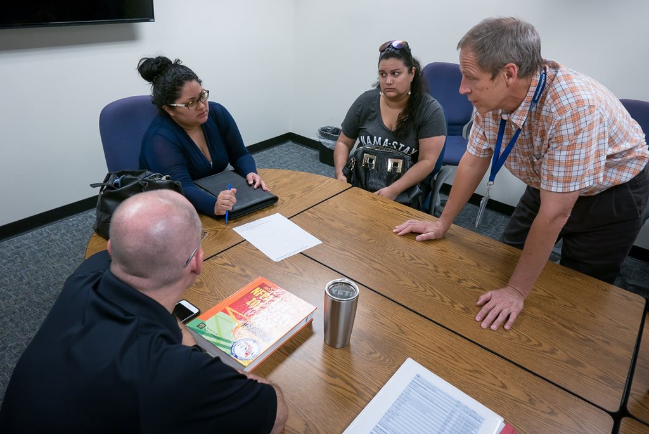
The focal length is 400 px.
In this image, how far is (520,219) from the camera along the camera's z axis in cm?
174

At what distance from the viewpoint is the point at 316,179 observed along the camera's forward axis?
6.48ft

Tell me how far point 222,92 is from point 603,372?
11.1 feet

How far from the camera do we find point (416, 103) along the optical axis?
2059 mm

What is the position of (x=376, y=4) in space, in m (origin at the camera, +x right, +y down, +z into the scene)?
(0.43, -1.73, 3.29)

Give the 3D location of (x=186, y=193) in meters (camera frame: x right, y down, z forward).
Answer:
(-0.57, -0.10, 1.65)

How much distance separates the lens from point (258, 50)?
12.3 feet

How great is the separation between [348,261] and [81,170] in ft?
7.78

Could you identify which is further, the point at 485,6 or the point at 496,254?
the point at 485,6

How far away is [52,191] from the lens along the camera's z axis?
2.74m

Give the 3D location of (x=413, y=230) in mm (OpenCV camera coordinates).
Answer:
(339, 52, 1537)

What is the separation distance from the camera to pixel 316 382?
94cm

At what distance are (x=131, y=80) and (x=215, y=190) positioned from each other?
1721mm

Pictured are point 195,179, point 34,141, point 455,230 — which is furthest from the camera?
point 34,141

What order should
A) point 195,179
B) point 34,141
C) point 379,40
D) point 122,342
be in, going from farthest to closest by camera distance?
1. point 379,40
2. point 34,141
3. point 195,179
4. point 122,342

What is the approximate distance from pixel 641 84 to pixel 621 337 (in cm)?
209

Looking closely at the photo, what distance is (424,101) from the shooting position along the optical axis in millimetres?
2072

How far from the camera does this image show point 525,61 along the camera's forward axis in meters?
1.15

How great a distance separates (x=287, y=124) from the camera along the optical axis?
4402 mm

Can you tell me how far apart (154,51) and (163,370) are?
2870 mm

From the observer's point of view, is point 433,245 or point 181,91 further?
point 181,91

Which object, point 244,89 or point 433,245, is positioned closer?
point 433,245

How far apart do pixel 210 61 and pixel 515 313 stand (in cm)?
312
